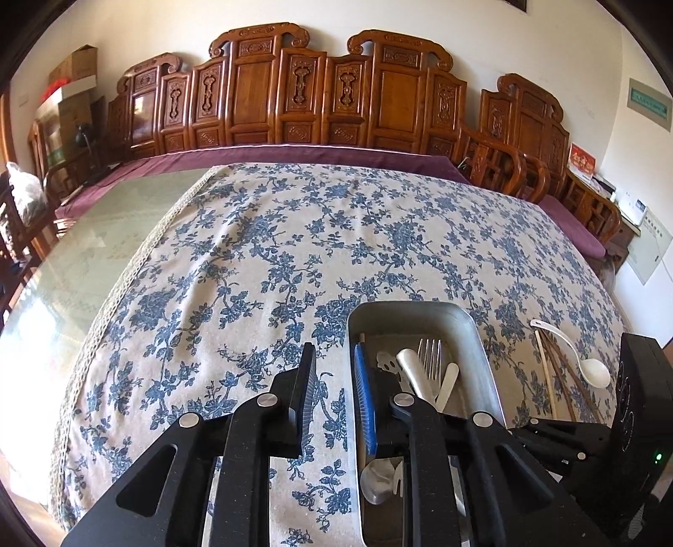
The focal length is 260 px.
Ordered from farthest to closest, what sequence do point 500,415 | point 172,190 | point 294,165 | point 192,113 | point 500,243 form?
point 192,113 → point 294,165 → point 172,190 → point 500,243 → point 500,415

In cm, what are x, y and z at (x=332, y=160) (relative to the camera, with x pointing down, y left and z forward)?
(-49.6, 1.2, 93.6)

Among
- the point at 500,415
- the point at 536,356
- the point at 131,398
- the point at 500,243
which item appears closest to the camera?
the point at 500,415

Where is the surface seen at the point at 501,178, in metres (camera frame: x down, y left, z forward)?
(-0.394, -0.602, 0.743)

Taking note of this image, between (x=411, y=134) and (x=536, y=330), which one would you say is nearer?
(x=536, y=330)

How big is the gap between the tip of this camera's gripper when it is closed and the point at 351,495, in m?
0.135

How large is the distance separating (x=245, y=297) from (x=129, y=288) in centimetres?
18.8

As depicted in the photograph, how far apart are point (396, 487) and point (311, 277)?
0.811 ft

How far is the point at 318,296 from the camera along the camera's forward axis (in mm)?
299

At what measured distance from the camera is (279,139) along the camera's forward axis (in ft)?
3.593

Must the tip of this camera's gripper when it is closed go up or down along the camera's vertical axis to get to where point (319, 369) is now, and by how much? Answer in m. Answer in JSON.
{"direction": "down", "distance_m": 0.044}

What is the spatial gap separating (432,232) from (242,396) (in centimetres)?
37.6

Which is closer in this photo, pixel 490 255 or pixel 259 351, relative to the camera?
pixel 259 351

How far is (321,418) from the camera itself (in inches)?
8.00

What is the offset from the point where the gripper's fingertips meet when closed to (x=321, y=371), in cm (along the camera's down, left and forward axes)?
(4.6, 1.3, 10.4)

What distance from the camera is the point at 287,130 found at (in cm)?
107.1

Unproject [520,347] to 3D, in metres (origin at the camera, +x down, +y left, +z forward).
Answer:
(0.078, -0.236, 0.263)

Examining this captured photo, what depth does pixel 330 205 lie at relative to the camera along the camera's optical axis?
44.7 centimetres

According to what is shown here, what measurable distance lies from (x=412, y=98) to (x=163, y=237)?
1.211m

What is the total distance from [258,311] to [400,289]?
173 millimetres

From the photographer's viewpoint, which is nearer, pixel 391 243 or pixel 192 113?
pixel 391 243

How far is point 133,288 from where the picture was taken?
0.922 ft

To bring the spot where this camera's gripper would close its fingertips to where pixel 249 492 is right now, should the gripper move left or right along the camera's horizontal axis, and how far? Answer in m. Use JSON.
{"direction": "left", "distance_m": 0.019}

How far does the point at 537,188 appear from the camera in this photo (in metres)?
0.668

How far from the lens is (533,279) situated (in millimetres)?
359

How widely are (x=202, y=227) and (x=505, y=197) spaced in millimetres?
772

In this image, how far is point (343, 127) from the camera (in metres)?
1.063
